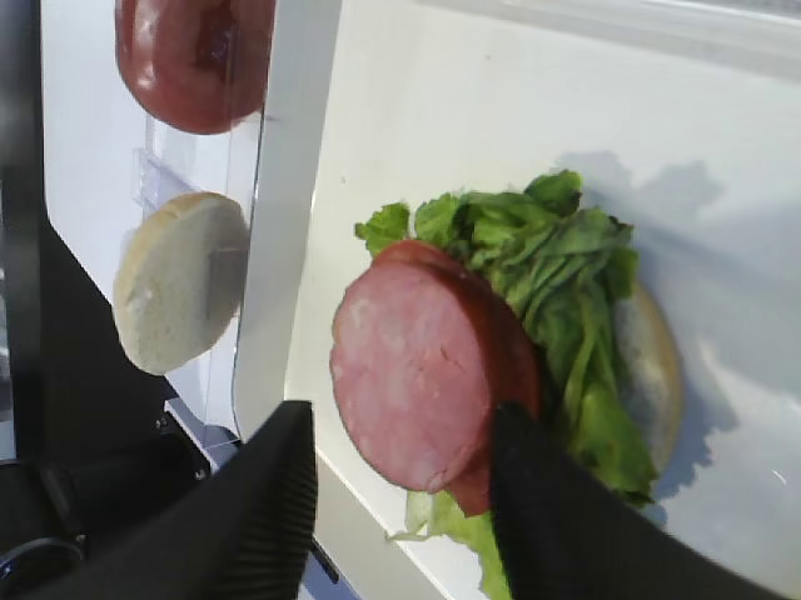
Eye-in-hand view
Which way is the tray at x=668, y=100 from the hand, and how far along each of the hand's axes? Round it. Answer in a sentence. Seen from the gripper's frame, the fingertips reach the tray at x=668, y=100 by moving 7 cm right, 6 cm up and 6 cm forward.
